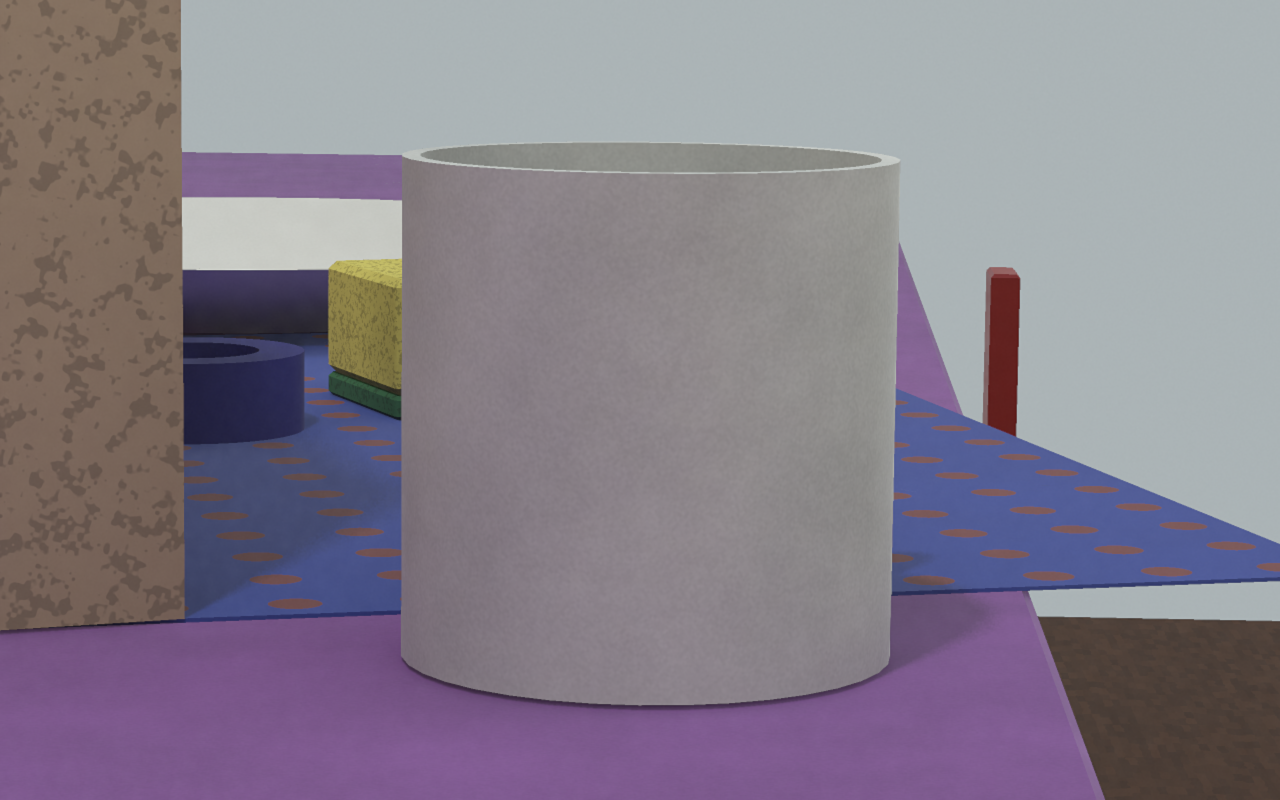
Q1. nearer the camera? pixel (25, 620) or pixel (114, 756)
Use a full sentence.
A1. Between pixel (25, 620) and pixel (114, 756), the one closer to the camera is pixel (114, 756).

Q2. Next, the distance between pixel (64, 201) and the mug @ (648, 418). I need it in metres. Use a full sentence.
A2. The segment joining pixel (64, 201) and the mug @ (648, 418) has a length of 0.118 metres.

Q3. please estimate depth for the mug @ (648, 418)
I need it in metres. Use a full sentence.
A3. The distance from the camera to the mug @ (648, 418) is 0.535 metres.

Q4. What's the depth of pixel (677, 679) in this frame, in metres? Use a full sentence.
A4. The range from the camera to pixel (677, 679) is 0.541 metres.

